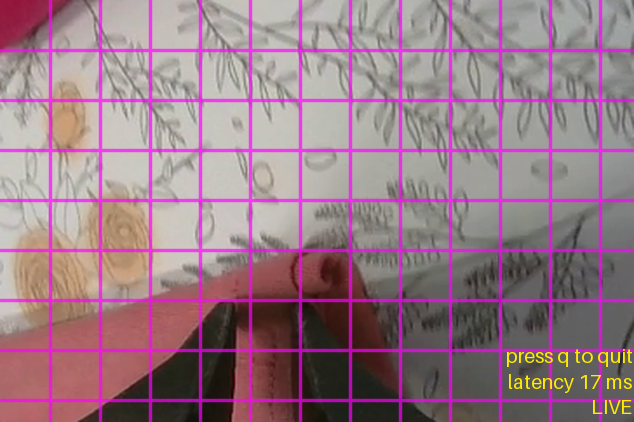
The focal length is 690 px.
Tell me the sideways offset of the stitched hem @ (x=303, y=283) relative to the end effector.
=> Right by 0.9 centimetres.
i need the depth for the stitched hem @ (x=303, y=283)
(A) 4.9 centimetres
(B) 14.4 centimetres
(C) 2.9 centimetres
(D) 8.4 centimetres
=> (B) 14.4 centimetres
